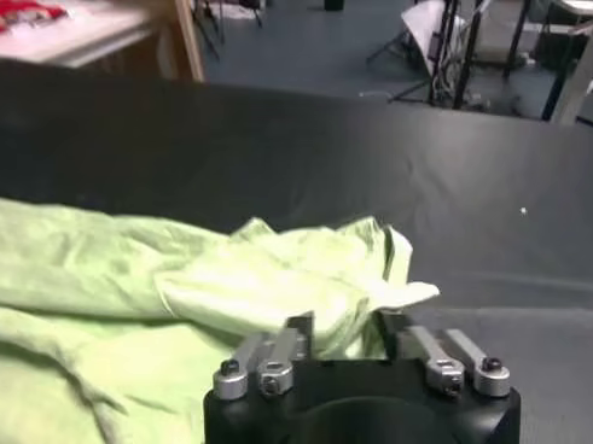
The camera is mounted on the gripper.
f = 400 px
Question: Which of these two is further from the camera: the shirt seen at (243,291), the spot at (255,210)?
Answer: spot at (255,210)

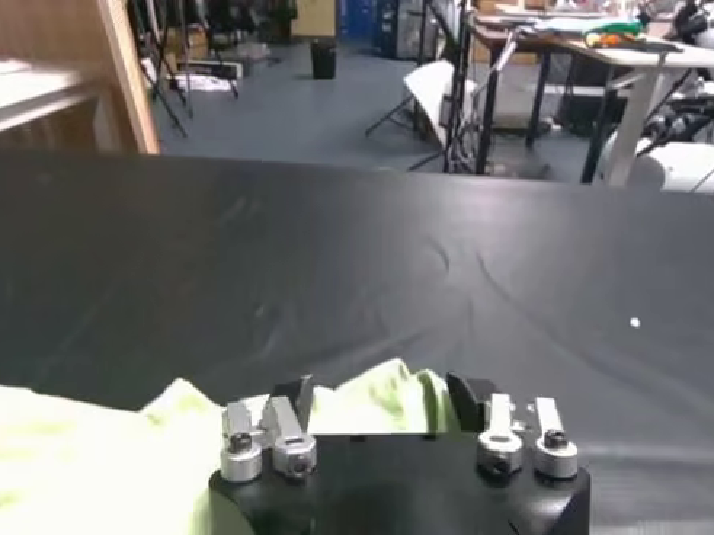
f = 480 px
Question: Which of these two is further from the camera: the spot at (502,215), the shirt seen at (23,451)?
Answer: spot at (502,215)

